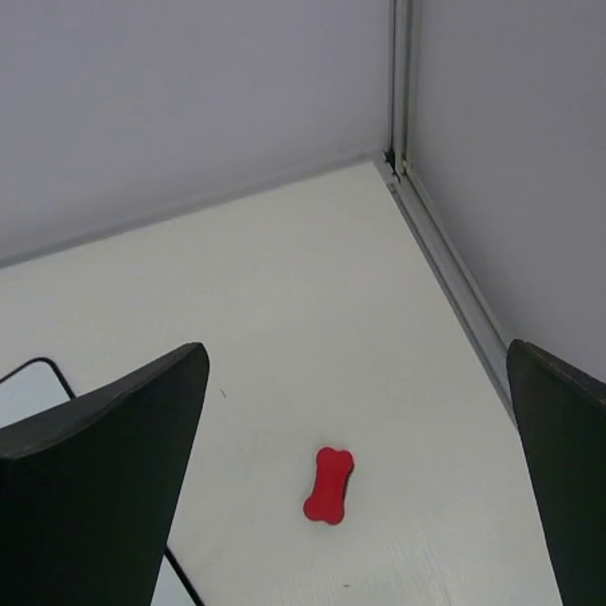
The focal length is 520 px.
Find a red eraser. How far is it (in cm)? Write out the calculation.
Position in the image: (335, 465)
Edge pixels: (322, 519), (335, 450)
Size in the image = √((335 - 322)² + (519 - 450)²) = 70 px
Physical size ≈ 6.7 cm
Distance from the camera = focal length × physical size / size in the image = 520 × 6.7 / 70 = 49.8 cm
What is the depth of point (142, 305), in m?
0.661
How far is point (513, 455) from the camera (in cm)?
54.1
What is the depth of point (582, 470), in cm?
10.1
